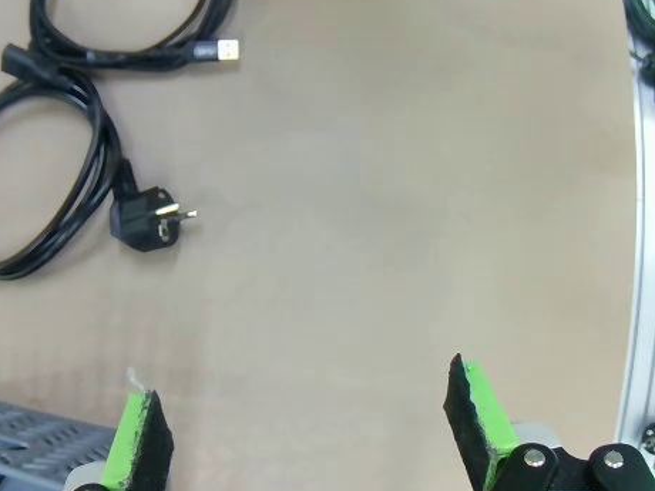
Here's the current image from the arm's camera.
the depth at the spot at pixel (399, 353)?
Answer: 32 cm.
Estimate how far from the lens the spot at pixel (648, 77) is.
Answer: 49 cm.
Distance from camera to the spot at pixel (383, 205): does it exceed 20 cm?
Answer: Yes.
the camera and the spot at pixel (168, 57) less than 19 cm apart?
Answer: No.
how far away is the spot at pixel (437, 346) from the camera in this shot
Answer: 32 cm.
